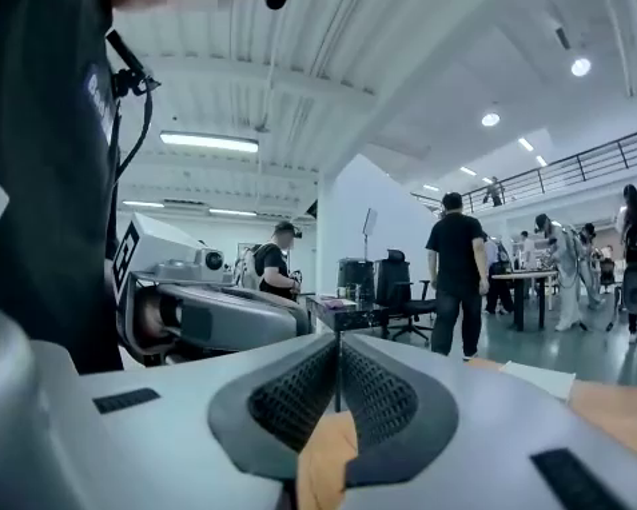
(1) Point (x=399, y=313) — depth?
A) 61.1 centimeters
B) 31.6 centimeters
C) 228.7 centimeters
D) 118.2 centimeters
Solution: C
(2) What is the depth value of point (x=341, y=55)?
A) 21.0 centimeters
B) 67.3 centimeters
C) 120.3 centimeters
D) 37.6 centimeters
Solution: C
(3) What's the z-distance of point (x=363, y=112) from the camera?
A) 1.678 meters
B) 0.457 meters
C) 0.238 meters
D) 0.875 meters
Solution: A
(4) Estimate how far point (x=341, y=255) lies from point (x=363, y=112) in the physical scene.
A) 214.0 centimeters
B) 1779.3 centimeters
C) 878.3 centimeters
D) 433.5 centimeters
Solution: A
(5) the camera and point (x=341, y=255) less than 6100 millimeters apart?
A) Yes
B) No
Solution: A
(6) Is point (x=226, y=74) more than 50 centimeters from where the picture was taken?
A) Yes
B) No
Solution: A
